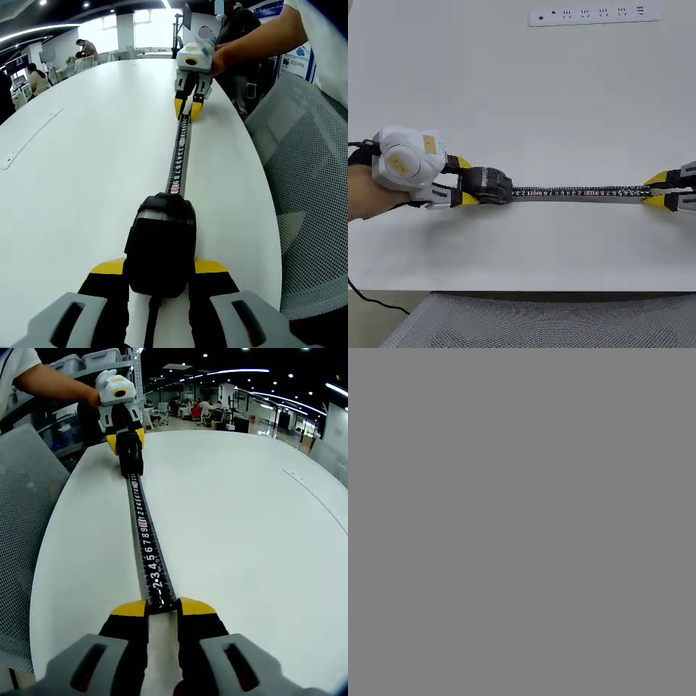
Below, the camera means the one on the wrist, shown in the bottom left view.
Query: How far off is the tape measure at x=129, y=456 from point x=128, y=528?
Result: 5.7 inches
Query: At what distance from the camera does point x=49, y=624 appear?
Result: 3.6 inches
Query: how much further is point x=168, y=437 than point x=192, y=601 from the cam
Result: 16.5 inches
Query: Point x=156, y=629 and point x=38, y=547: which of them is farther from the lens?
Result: point x=38, y=547
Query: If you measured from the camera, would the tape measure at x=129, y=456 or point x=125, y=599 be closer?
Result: point x=125, y=599
